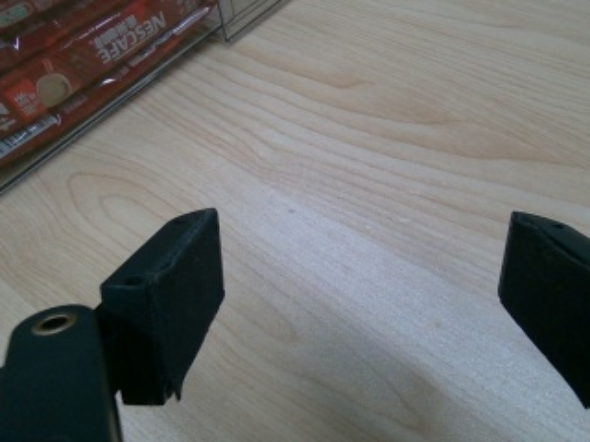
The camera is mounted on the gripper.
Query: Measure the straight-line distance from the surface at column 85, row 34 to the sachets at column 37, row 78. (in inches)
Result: 1.1 inches
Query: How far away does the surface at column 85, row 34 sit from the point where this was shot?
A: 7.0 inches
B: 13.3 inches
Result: A
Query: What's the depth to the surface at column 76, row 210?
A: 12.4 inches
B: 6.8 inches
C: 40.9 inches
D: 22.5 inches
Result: B
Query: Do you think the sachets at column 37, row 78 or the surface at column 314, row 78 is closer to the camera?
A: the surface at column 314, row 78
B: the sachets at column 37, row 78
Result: B
